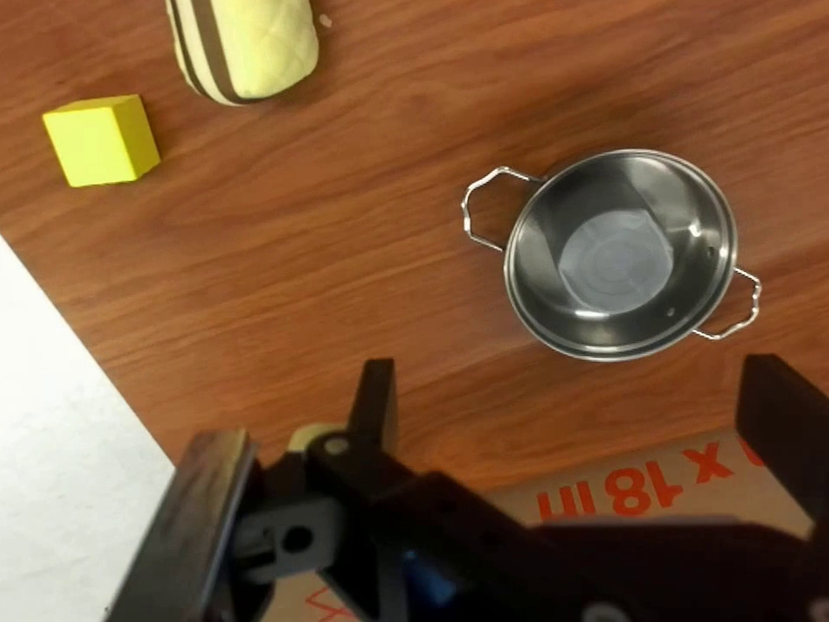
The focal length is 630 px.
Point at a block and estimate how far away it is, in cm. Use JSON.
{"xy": [98, 128], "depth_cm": 25.6}
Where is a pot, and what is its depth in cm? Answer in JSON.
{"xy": [619, 251], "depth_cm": 24.7}
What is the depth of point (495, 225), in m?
0.31
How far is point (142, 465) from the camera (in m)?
1.35
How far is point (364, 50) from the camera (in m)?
0.27
